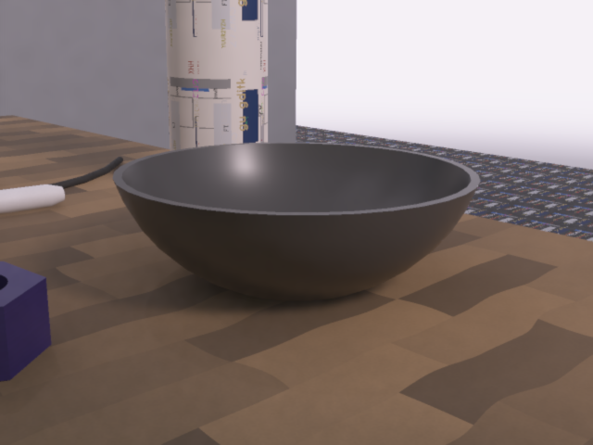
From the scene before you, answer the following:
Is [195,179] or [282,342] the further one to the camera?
[195,179]

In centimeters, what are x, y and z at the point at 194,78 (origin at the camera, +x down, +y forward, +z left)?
(-7.2, 38.0, 5.1)

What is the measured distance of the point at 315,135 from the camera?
5934 mm

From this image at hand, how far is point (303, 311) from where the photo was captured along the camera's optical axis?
243 millimetres

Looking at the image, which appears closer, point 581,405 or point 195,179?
point 581,405

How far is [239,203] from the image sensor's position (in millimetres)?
315

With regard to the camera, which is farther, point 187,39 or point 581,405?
point 187,39

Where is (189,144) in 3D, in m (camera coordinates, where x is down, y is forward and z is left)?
(-0.040, 0.390, 0.055)

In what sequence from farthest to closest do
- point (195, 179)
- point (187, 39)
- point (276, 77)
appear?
point (276, 77) > point (187, 39) > point (195, 179)

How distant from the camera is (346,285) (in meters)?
0.235

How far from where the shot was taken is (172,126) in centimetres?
39.7

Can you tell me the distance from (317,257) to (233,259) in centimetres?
2.5

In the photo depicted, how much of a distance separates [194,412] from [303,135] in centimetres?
579.3

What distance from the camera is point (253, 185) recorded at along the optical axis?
1.053ft

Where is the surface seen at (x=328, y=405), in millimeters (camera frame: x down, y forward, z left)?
(44, 184, -8)

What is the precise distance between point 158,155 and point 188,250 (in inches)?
3.07

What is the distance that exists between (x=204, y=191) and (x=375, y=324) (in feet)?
0.353

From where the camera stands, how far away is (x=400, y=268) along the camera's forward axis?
0.241 m

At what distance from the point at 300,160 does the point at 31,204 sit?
0.439 ft

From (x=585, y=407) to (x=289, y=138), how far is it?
524.4cm

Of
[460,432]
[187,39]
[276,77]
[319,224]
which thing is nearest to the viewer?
[460,432]

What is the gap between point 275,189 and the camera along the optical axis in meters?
0.323

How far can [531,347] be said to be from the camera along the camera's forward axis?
21.8cm
